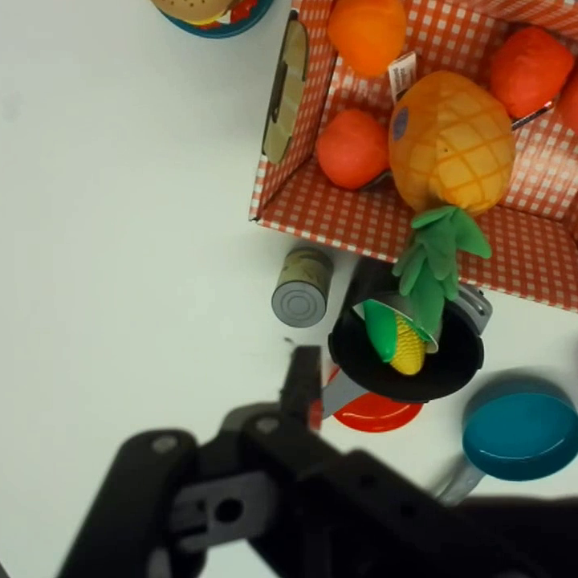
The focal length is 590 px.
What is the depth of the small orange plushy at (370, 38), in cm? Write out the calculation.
Physical size ≈ 4.8 cm
Edge pixels: (330, 38), (405, 38)
Size in pixels = 405 − 330 = 75 px
Distance = focal length × physical size / size in pixels = 590 × 4.8 / 75 = 37.8 cm
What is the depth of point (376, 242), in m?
0.400
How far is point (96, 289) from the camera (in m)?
0.528
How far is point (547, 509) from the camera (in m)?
0.095
